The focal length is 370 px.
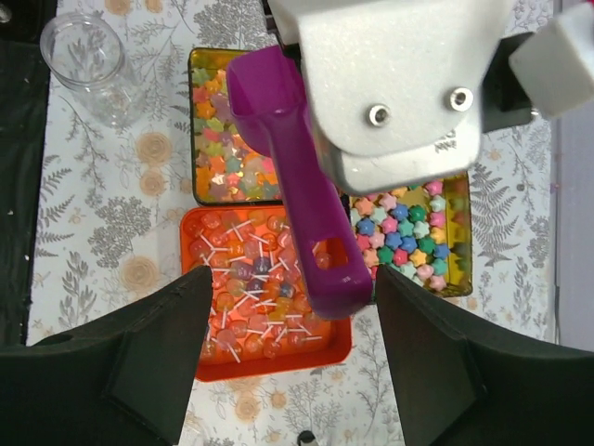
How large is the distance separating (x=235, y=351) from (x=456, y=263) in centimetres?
31.2

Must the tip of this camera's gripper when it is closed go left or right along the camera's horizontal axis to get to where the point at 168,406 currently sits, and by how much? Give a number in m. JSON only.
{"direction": "left", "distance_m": 0.034}

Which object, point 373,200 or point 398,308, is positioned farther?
point 373,200

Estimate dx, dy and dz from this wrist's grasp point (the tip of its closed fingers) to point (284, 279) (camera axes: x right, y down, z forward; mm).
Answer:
(-15, 45, 301)

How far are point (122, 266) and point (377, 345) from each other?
1.100ft

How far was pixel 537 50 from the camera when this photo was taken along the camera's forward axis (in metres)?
0.078

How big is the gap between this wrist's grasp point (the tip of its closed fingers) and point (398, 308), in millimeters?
48

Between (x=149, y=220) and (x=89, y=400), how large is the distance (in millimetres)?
386

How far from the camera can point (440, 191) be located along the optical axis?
1.642ft

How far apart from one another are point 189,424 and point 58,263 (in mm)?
237

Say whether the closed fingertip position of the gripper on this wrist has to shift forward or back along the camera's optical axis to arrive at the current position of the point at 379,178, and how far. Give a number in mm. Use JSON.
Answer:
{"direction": "back", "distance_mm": 52}

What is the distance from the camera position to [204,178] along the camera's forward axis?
0.428m

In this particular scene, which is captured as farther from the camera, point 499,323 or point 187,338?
point 499,323

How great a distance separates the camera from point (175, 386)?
0.346 ft

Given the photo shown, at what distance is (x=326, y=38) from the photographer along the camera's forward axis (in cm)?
7.9

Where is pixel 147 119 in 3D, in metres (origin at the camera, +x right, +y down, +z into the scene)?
(-0.176, -0.126, 0.426)

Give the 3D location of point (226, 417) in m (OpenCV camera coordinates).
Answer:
(-0.085, 0.229, 0.436)

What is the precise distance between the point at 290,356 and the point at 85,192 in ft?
0.993

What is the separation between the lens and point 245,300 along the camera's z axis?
0.437 meters

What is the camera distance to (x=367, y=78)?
0.083 m

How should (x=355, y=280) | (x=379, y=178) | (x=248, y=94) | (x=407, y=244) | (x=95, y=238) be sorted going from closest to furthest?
(x=379, y=178), (x=355, y=280), (x=248, y=94), (x=95, y=238), (x=407, y=244)

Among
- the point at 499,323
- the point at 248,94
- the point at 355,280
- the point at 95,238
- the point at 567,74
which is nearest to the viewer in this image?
the point at 567,74

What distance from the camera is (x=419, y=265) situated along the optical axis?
489 millimetres

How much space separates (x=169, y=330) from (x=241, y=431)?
0.405 m

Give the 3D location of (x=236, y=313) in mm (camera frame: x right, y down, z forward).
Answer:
(-73, 103, 437)

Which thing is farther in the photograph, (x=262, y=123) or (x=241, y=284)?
(x=241, y=284)

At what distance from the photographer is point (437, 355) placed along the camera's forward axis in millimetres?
84
